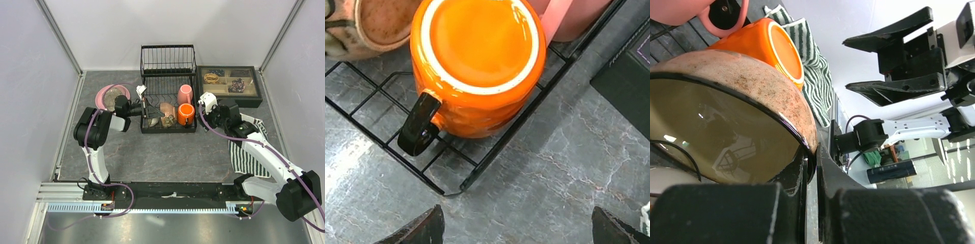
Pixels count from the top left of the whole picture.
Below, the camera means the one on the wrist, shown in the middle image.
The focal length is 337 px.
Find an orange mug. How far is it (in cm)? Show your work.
Pixel: (479, 40)
Opposite edges: (412, 62), (538, 78)
Span in the image = sqrt((538 - 412)^2 + (78 - 62)^2) = 127 px
Real span: about 7.6 cm
Depth = focal length * real span / span in the image = 337 * 7.6 / 127 = 20.2 cm
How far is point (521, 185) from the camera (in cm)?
30.7
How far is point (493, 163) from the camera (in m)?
0.30
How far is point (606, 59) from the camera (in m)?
0.34
